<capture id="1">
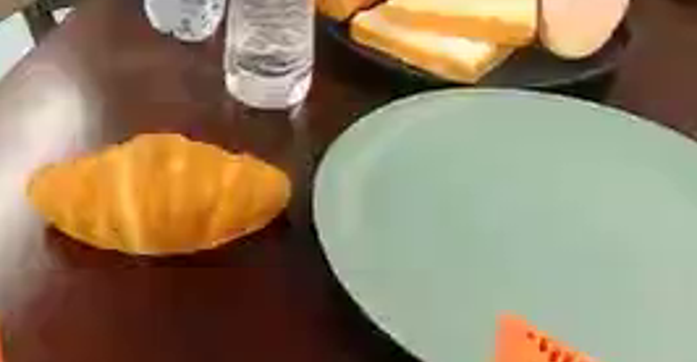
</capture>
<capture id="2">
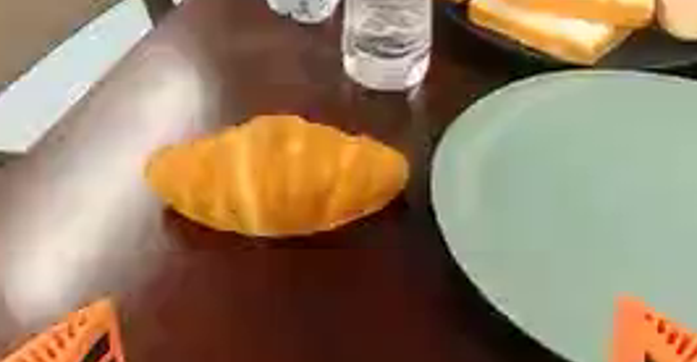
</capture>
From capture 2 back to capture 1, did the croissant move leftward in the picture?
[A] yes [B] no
A
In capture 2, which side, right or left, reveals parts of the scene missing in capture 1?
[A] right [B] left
B
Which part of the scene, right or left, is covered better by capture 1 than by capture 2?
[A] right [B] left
A
